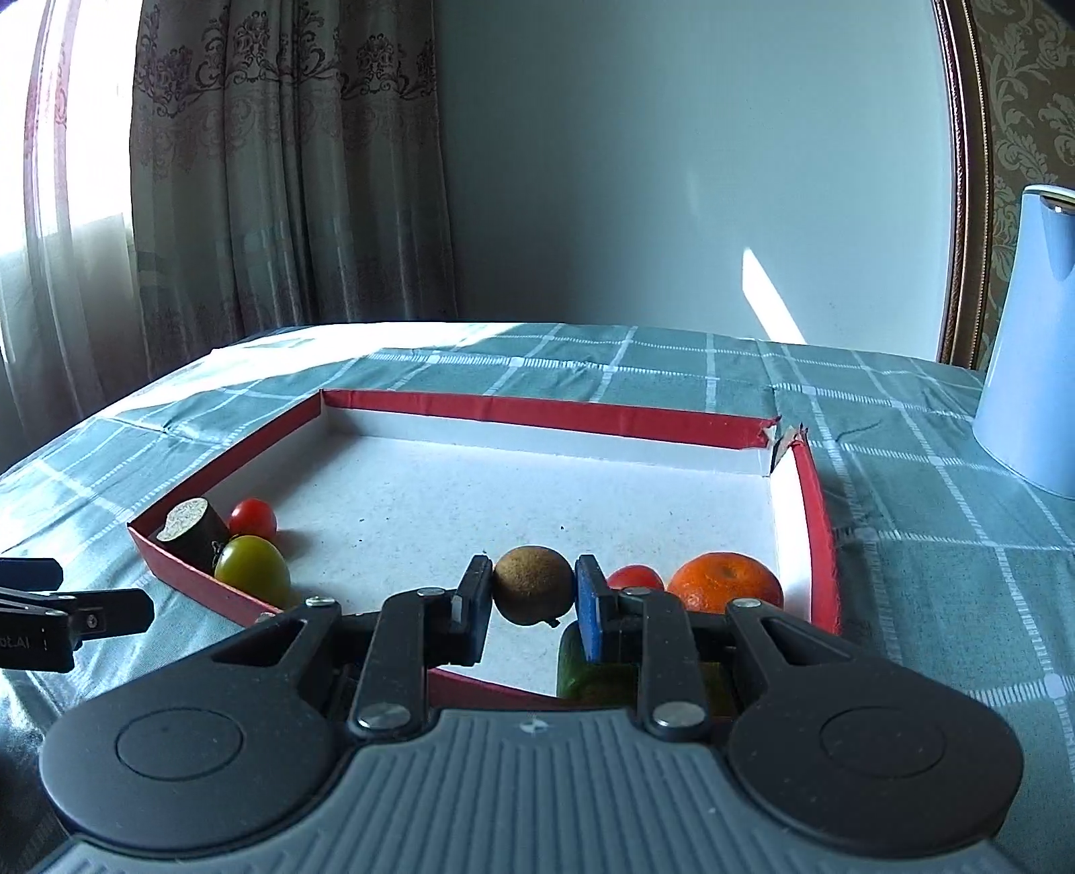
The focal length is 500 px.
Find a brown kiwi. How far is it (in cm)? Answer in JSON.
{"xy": [531, 577], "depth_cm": 12.3}
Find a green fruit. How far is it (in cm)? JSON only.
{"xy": [252, 565], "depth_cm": 18.1}
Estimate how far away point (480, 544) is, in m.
0.235
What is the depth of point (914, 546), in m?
0.199
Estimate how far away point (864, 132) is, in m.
0.636
